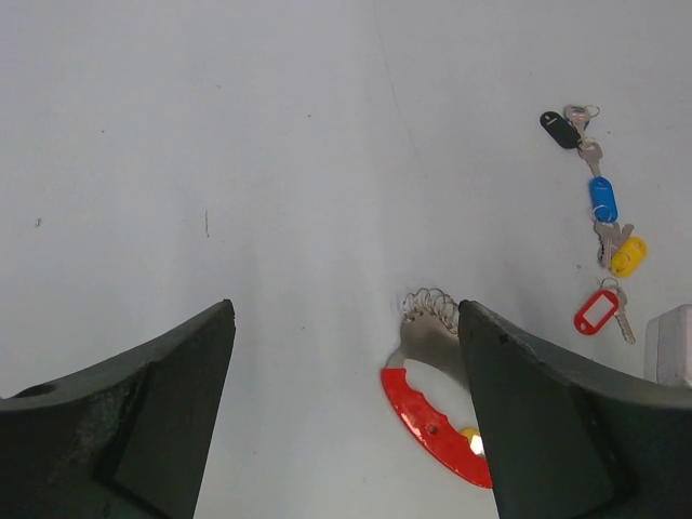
Is the end effector's horizontal position to the right of the yellow-tagged key near [630, 254]? Write 1 for yes and 0 for no.
=> 0
Which sideways direction is away from the red-tagged key near [601, 307] for the gripper, left or right?
=> left
To line up with the blue-tagged key near [603, 204], should the gripper slide right or left?
=> right
In this photo, which way must the red-tagged key near [601, 307] travel vertically to reach the blue-tagged key near [603, 204]: up or down?
=> up
